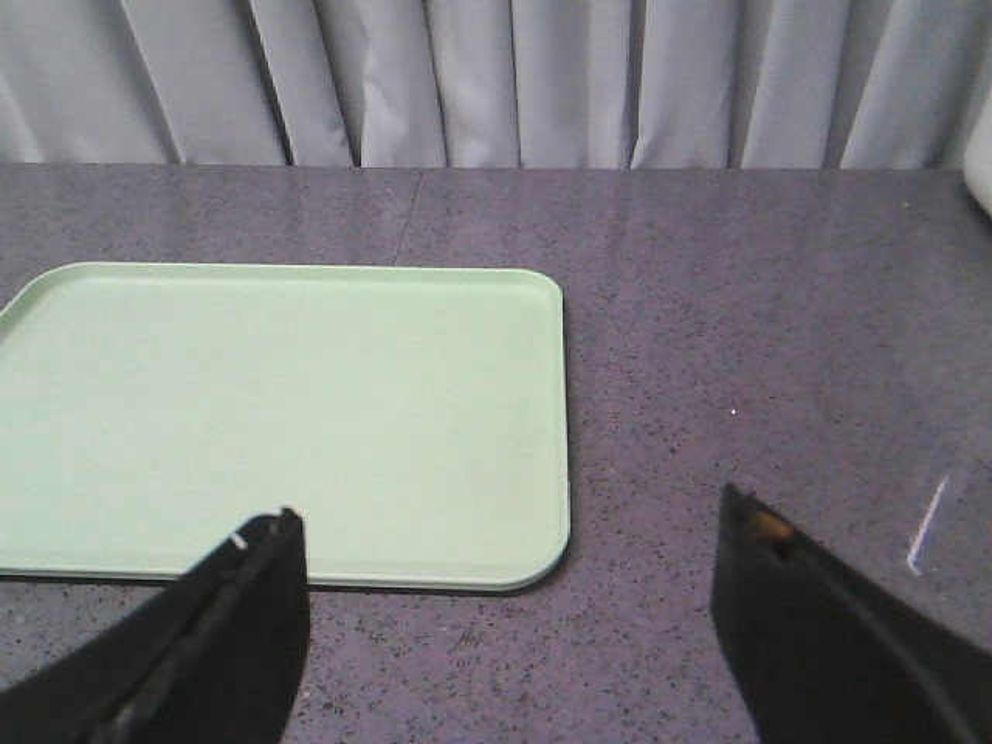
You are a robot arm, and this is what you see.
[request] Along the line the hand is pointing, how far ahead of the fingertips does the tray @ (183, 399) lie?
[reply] roughly 31.9cm
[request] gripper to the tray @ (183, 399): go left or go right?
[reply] left
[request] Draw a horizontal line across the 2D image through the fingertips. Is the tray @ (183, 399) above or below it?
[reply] above
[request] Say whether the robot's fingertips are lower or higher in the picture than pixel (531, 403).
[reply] lower
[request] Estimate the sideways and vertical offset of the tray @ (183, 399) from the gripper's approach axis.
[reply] 18.9cm to the left / 11.5cm down
